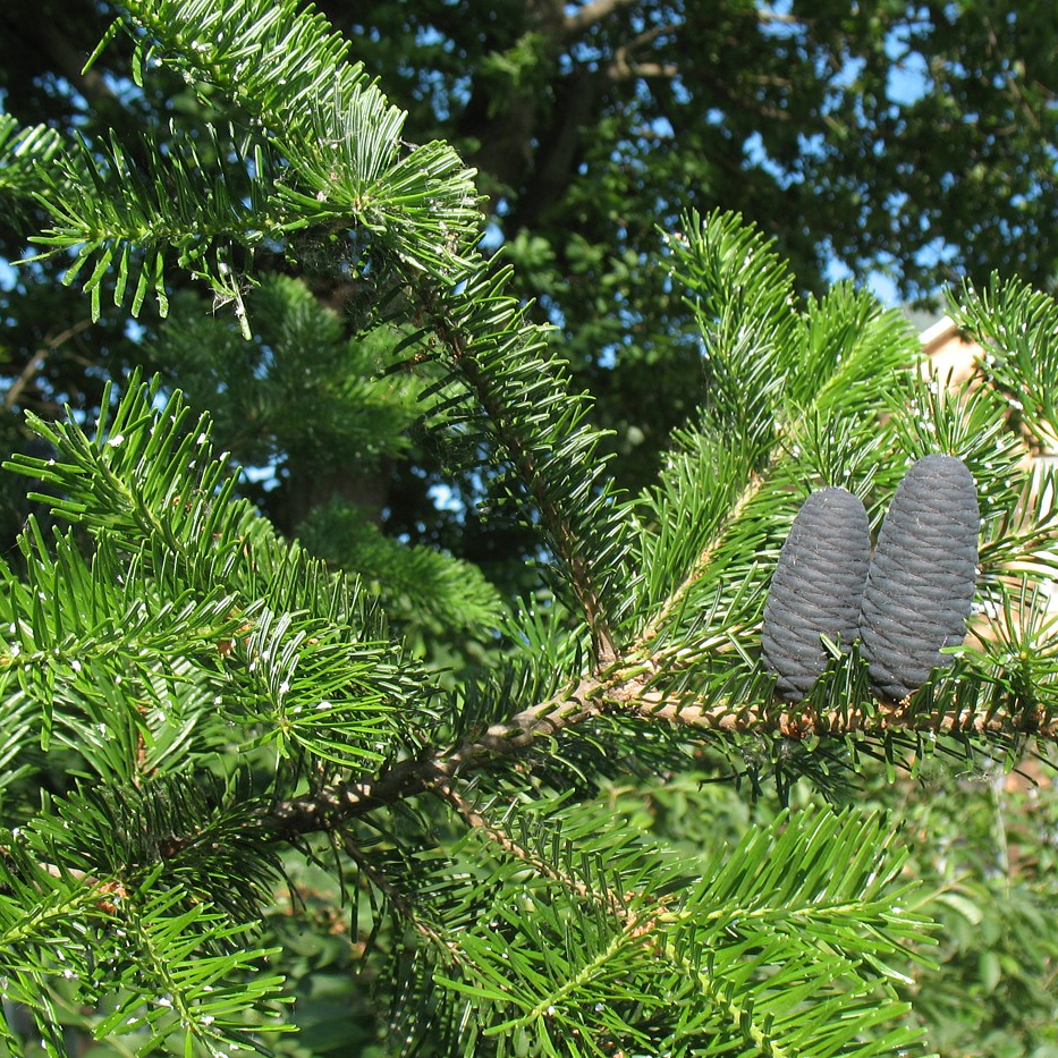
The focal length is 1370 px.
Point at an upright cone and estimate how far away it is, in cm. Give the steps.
Pixel: (920, 575)
Opposite edges: (891, 700), (948, 458)
Size in the image = sqrt((948 - 891)^2 + (700 - 458)^2) = 249 px
Physical size: about 9.0 cm
Distance from the camera = focal length * physical size / size in the image = 1370 * 9.0 / 249 = 49.5 cm
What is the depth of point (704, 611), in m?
0.570
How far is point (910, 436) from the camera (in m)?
0.618
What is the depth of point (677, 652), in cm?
55.4
